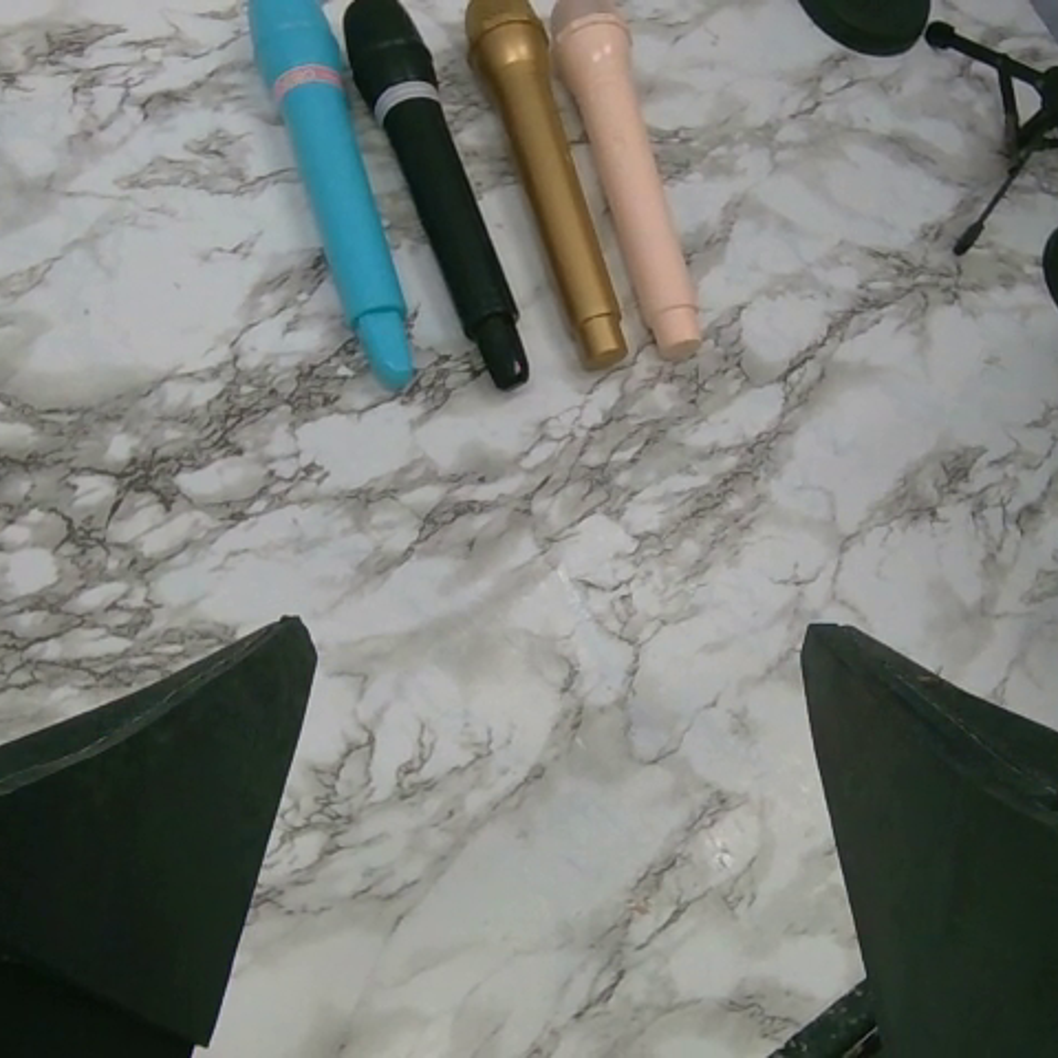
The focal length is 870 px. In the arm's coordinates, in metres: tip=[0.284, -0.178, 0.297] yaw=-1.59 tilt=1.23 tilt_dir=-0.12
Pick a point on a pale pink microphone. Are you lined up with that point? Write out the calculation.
Pale pink microphone: pixel (660, 258)
Spot straight below the gripper: (422, 774)
Offset right in the image ~ 0.110 m
Offset up in the image ~ 0.281 m
Image right, in the arm's axes = (cos(yaw), sin(yaw)) = (cos(-1.59), sin(-1.59)) = (-0.019, -1.000)
Image up, in the arm's axes = (-sin(yaw), cos(yaw)) = (1.000, -0.019)
Move = offset right * image right + offset up * image up = 0.110 * (-0.019, -1.000) + 0.281 * (1.000, -0.019) = (0.279, -0.115) m
Target = tip + move = (0.284, -0.178) + (0.279, -0.115) = (0.563, -0.293) m
Distance to move = sqrt(0.279**2 + (-0.115)**2) = 0.302 m
Lined up (within 0.02 m)? 0.302 >= 0.02, so no
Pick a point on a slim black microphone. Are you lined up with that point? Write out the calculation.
Slim black microphone: pixel (395, 71)
Spot straight below the gripper: (422, 774)
Offset right in the image ~ -0.044 m
Offset up in the image ~ 0.363 m
Image right, in the arm's axes = (cos(yaw), sin(yaw)) = (cos(-1.59), sin(-1.59)) = (-0.019, -1.000)
Image up, in the arm's axes = (-sin(yaw), cos(yaw)) = (1.000, -0.019)
Move = offset right * image right + offset up * image up = -0.044 * (-0.019, -1.000) + 0.363 * (1.000, -0.019) = (0.364, 0.037) m
Target = tip + move = (0.284, -0.178) + (0.364, 0.037) = (0.648, -0.141) m
Distance to move = sqrt(0.364**2 + 0.037**2) = 0.366 m
Lined up (within 0.02 m)? 0.366 >= 0.02, so no
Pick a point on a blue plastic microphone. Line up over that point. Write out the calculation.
Blue plastic microphone: pixel (296, 49)
Spot straight below the gripper: (422, 774)
Offset right in the image ~ -0.095 m
Offset up in the image ~ 0.361 m
Image right, in the arm's axes = (cos(yaw), sin(yaw)) = (cos(-1.59), sin(-1.59)) = (-0.019, -1.000)
Image up, in the arm's axes = (-sin(yaw), cos(yaw)) = (1.000, -0.019)
Move = offset right * image right + offset up * image up = -0.095 * (-0.019, -1.000) + 0.361 * (1.000, -0.019) = (0.363, 0.088) m
Target = tip + move = (0.284, -0.178) + (0.363, 0.088) = (0.647, -0.090) m
Distance to move = sqrt(0.363**2 + 0.088**2) = 0.374 m
Lined up before the move (within 0.02 m)? 0.374 >= 0.02, so no
